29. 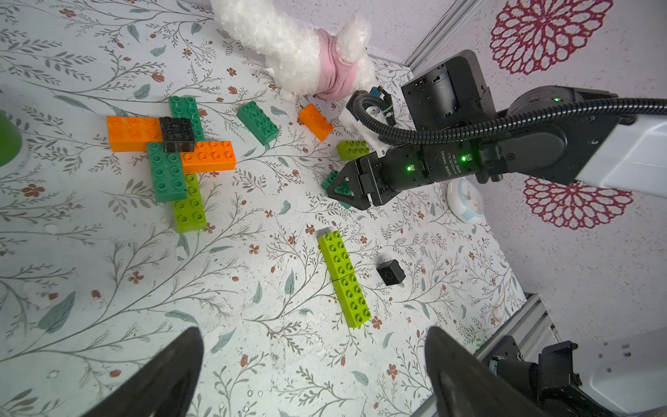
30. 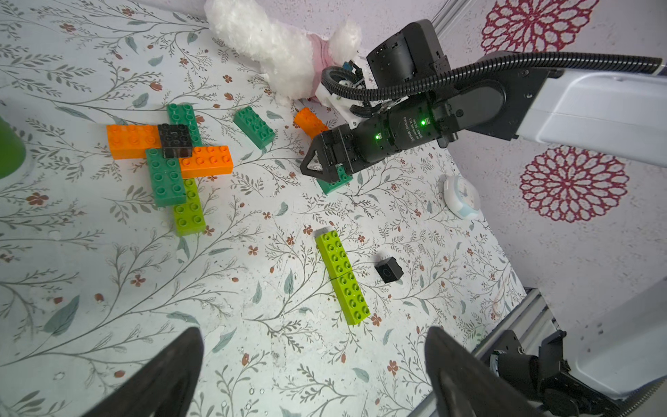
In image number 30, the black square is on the left.
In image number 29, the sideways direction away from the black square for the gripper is right.
